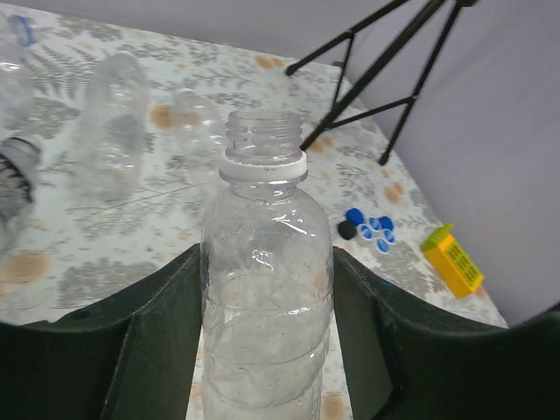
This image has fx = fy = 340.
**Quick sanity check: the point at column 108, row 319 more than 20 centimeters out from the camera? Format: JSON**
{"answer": false}

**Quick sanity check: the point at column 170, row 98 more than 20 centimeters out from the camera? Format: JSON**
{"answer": true}

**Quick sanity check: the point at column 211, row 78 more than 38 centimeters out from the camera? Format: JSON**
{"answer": true}

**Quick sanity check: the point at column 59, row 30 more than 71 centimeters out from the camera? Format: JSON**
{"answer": false}

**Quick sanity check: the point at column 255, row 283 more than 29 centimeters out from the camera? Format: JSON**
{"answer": false}

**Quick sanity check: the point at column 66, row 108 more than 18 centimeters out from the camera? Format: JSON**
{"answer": true}

